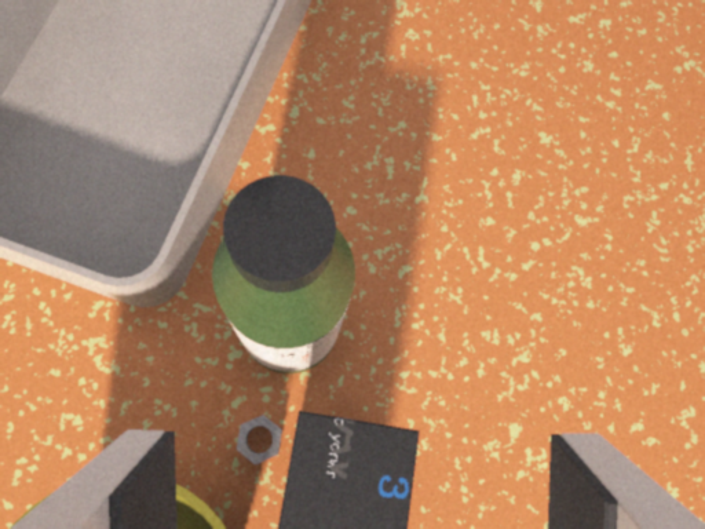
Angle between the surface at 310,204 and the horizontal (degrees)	0°
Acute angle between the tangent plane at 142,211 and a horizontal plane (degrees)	0°
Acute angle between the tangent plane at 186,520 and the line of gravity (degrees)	90°
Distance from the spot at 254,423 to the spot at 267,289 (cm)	13.4 cm
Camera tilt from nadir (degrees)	16°
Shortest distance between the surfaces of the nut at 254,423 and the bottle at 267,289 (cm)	2.1 cm
